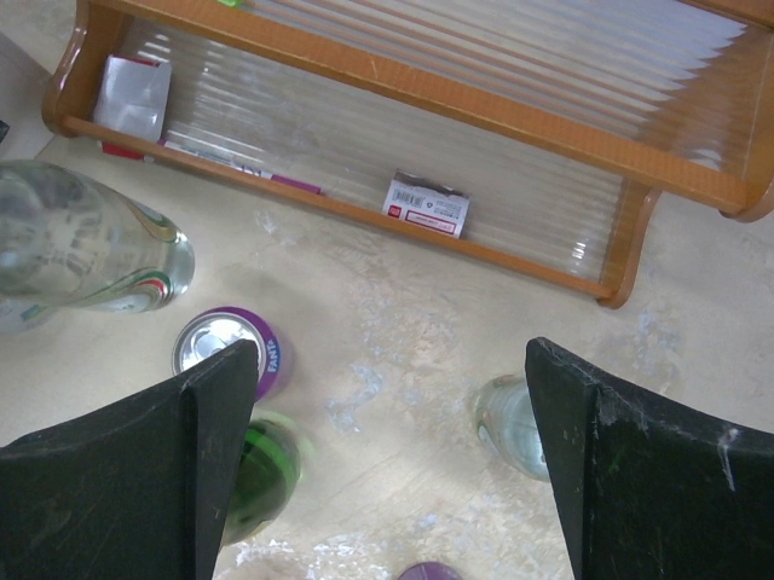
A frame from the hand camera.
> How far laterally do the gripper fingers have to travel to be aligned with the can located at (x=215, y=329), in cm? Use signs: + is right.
-10.6
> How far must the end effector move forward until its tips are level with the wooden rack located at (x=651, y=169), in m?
0.146
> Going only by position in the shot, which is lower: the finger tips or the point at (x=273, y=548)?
the point at (x=273, y=548)
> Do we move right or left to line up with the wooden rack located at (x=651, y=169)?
right
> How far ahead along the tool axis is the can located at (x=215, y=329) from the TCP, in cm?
8.2
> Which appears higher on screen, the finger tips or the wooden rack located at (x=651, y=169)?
the wooden rack located at (x=651, y=169)
